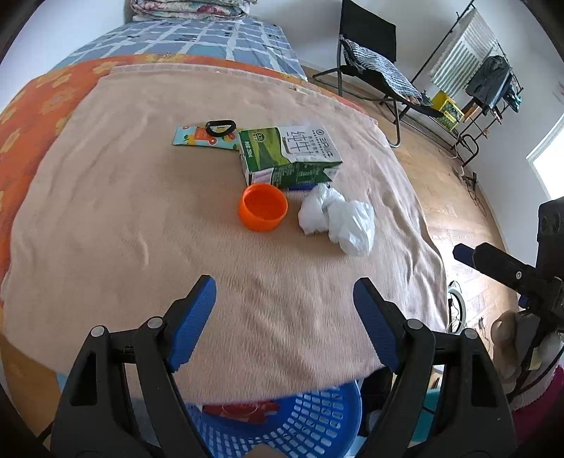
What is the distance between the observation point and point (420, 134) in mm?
1691

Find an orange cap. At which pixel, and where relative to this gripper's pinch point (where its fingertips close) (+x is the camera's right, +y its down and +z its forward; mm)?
(263,207), offset (-20, -51, 95)

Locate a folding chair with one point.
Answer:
[369,29]

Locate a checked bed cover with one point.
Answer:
(197,39)

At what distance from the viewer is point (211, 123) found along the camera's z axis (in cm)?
25.2

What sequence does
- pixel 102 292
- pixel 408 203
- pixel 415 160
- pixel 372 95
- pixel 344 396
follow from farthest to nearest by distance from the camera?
pixel 372 95 → pixel 415 160 → pixel 408 203 → pixel 344 396 → pixel 102 292

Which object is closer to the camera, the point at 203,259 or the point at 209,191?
the point at 203,259

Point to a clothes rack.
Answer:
(486, 81)

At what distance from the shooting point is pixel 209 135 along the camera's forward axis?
0.25 metres

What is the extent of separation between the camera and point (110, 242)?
155mm

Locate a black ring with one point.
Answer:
(220, 128)

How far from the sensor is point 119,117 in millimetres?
218

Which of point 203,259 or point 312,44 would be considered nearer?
point 203,259

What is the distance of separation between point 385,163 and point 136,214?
0.44 m

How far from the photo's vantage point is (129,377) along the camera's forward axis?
11.2 centimetres

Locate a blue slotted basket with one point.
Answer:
[300, 423]

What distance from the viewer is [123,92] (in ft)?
0.79

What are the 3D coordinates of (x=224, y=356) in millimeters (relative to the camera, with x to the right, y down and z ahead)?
(-50, 115, 155)

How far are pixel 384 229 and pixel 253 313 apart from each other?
226mm

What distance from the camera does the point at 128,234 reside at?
166 millimetres

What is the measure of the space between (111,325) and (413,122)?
2.46 m

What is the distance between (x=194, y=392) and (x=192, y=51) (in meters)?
0.76

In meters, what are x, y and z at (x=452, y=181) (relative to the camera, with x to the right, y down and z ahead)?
(1.539, -0.370, 1.497)
